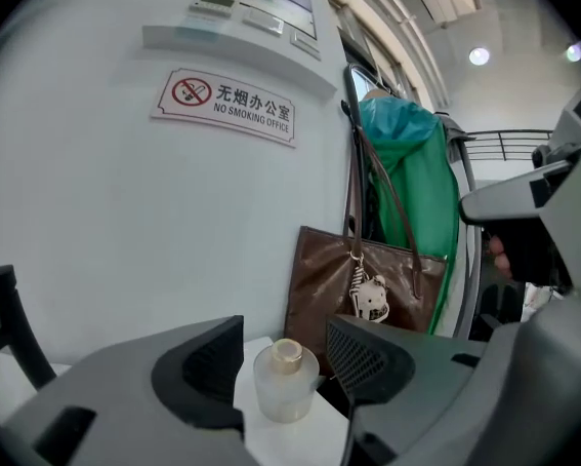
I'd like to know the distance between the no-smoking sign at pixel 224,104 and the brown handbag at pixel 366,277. about 37.8 centimeters
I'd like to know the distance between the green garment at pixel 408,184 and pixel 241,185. about 42.5 centimeters
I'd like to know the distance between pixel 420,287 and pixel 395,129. about 40.3 centimeters
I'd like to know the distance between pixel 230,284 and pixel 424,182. about 51.4 centimeters
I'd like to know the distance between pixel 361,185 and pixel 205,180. about 31.5 centimeters
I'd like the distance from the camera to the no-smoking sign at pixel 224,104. about 20.6 centimeters
